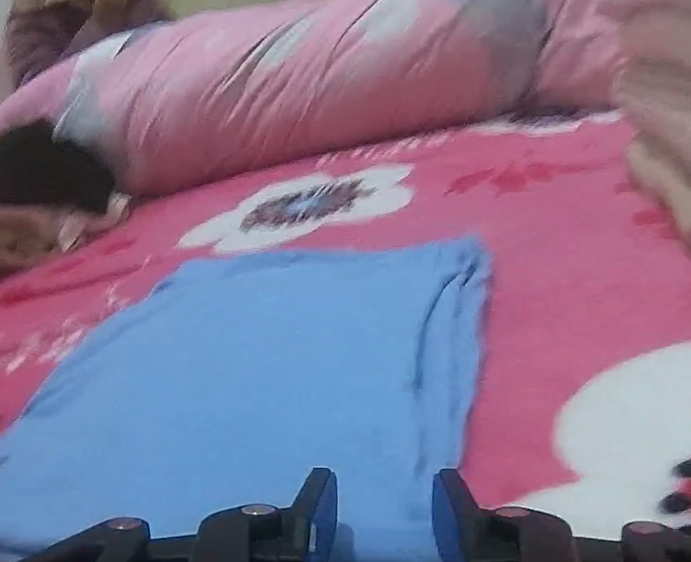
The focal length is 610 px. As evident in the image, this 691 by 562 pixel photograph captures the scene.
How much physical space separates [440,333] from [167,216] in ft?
1.813

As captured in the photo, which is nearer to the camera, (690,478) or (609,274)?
(690,478)

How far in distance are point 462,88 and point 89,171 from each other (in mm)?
518

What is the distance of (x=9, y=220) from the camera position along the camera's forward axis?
0.705 metres

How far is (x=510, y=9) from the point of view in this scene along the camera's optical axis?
2.451ft

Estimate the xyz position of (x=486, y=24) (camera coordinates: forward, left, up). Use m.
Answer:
(0.746, -0.180, 0.345)

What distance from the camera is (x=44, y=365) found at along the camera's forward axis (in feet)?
1.236

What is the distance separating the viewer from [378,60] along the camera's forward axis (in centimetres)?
75.2

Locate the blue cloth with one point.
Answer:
(274, 375)

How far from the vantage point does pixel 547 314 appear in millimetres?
292

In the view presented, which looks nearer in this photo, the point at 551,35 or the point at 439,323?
the point at 439,323

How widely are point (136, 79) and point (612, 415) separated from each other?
0.804m

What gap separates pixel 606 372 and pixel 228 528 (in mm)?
189

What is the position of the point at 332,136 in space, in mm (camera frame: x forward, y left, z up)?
(795, 18, 191)

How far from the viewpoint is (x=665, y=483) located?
0.517ft

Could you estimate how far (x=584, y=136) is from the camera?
27.03 inches

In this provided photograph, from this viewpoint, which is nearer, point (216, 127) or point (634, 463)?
point (634, 463)

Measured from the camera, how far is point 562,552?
76 mm
